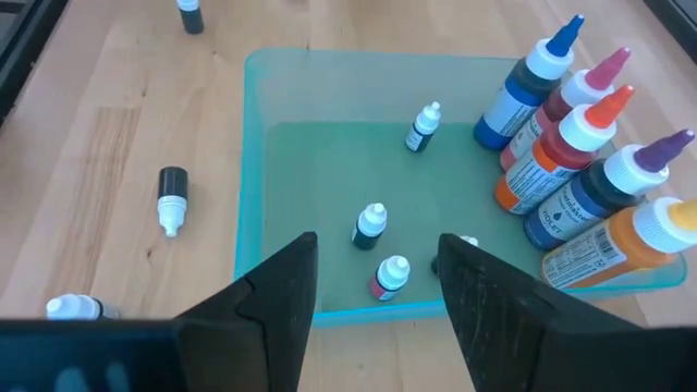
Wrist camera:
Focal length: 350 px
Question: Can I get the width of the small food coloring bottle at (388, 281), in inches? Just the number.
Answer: 0.7

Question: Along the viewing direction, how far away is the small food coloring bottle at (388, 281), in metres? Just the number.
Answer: 0.208

